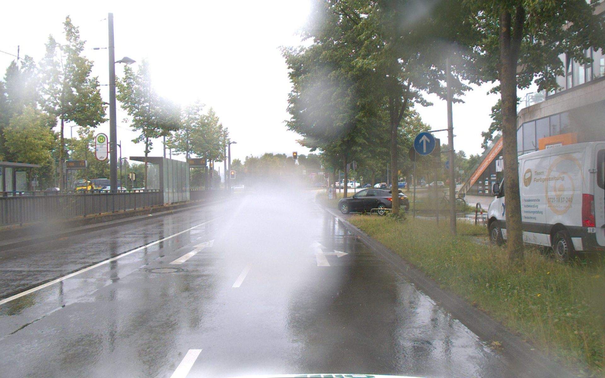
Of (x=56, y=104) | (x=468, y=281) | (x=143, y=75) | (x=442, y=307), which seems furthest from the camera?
(x=143, y=75)

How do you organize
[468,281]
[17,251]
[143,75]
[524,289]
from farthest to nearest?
[143,75], [17,251], [468,281], [524,289]

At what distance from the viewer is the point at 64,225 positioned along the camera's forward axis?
640 inches

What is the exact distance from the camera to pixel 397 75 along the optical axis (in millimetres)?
15411

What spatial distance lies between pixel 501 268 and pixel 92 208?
51.5ft

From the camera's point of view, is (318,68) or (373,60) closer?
(373,60)

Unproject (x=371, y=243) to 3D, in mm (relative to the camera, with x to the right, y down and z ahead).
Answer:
(1799, 1524, 14228)

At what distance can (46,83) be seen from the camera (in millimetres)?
17122

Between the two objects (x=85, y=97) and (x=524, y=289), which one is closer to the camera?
(x=524, y=289)

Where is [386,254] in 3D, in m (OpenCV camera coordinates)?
(1.80, 1.48, 11.58)

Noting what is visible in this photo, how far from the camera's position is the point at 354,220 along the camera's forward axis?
845 inches

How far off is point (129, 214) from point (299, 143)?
2575 centimetres

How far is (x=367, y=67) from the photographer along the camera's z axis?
37.6 feet

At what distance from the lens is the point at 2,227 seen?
518 inches

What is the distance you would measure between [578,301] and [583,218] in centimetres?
424

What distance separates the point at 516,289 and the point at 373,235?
8687 millimetres

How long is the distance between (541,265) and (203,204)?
34.4m

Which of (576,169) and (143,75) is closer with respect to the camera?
(576,169)

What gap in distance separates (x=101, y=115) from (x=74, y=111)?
100 centimetres

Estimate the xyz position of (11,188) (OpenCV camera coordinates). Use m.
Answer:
(-21.03, 0.18, 36.16)

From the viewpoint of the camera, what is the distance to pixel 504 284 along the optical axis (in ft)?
22.3

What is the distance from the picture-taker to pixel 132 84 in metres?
27.7

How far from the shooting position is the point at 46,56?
1743 centimetres
